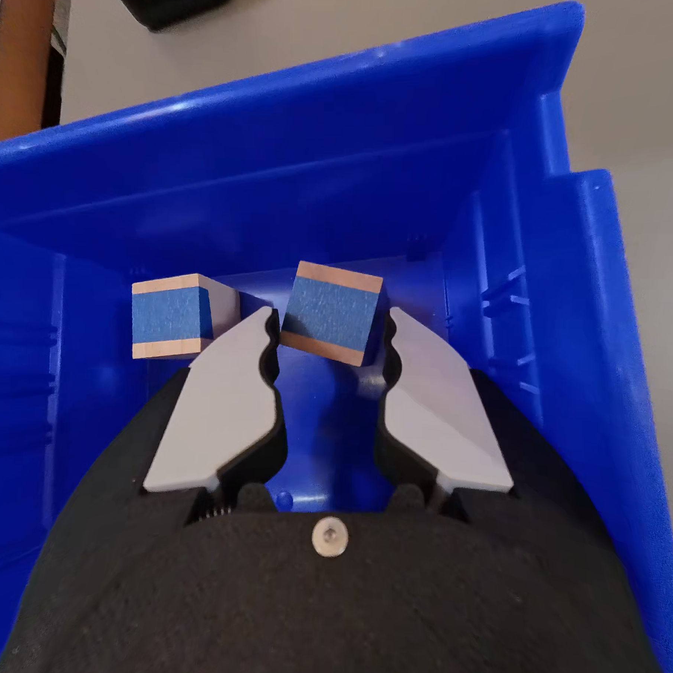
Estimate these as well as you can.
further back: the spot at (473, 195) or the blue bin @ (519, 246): The spot at (473, 195).
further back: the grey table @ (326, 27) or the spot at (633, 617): The grey table @ (326, 27).
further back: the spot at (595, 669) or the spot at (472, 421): The spot at (472, 421).
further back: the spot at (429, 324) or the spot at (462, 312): The spot at (429, 324).
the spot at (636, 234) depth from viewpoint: 14.1 centimeters.
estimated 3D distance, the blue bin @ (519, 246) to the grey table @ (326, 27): 20.6 centimeters.
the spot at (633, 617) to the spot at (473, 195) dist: 11.2 centimeters.
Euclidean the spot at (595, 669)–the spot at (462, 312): 10.7 centimeters.
